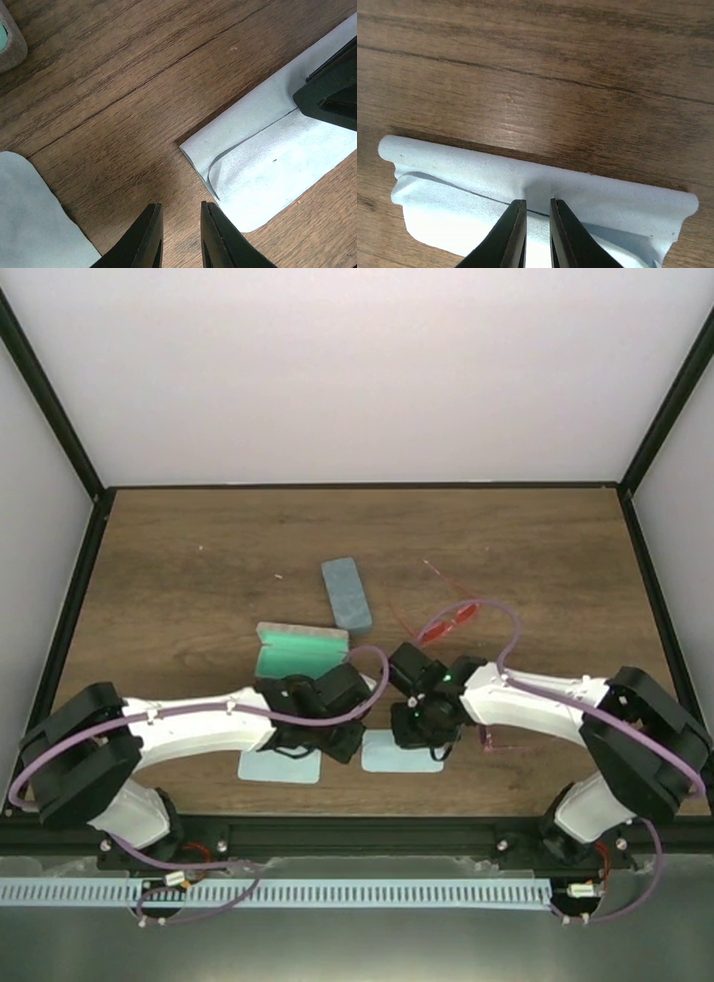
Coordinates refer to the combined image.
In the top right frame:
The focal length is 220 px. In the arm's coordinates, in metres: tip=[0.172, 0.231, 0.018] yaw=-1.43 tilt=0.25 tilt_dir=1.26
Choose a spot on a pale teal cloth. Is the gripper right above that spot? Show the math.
Pale teal cloth: pixel (469, 184)
Where the gripper would land: (539, 208)
Offset right in the picture ≈ -0.033 m
Offset up in the picture ≈ 0.008 m
Picture right, in the arm's axes = (cos(yaw), sin(yaw)) = (cos(-1.43), sin(-1.43)) = (0.140, -0.990)
Picture up, in the arm's axes = (-sin(yaw), cos(yaw)) = (0.990, 0.140)
Move = offset right × picture right + offset up × picture up = -0.033 × (0.140, -0.990) + 0.008 × (0.990, 0.140) = (0.003, 0.034) m
New position = tip + move = (0.172, 0.231) + (0.003, 0.034) = (0.175, 0.265) m
Distance to move = √(0.003² + 0.034²) = 0.034 m
Lined up (within 0.02 m)? 0.034 ≥ 0.02, so no
